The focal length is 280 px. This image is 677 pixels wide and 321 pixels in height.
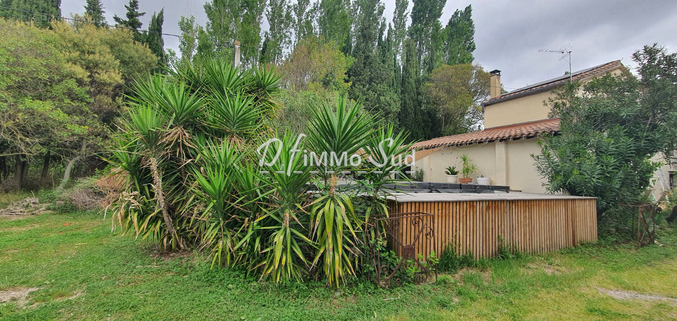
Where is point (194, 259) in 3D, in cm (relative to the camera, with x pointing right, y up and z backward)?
(-322, -220, -621)

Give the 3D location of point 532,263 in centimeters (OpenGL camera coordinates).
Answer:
(448, -237, -643)

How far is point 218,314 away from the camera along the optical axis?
3.93 metres

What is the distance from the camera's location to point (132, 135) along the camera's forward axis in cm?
609

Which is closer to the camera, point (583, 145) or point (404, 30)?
point (583, 145)

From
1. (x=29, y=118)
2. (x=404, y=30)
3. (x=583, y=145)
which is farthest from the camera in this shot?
(x=404, y=30)

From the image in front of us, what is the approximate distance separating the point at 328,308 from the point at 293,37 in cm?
2925

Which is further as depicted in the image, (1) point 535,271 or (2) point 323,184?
(1) point 535,271

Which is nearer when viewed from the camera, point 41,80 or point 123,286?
point 123,286

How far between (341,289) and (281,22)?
29487 mm

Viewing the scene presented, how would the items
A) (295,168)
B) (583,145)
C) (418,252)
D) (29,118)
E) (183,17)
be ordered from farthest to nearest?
(183,17), (29,118), (583,145), (418,252), (295,168)

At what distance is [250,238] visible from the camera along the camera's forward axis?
502 centimetres

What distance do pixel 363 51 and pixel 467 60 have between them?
50.4 ft

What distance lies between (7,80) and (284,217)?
53.8ft

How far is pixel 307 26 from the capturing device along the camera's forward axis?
28844 mm

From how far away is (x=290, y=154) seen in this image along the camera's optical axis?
4.62m

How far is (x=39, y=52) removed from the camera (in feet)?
45.0

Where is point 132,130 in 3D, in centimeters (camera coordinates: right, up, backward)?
(-458, 67, -619)

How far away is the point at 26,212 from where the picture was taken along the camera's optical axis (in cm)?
1268

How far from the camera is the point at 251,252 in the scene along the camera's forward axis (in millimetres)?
5188

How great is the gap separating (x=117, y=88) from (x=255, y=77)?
1795 cm

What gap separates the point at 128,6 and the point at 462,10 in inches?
1619

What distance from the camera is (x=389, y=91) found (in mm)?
29984
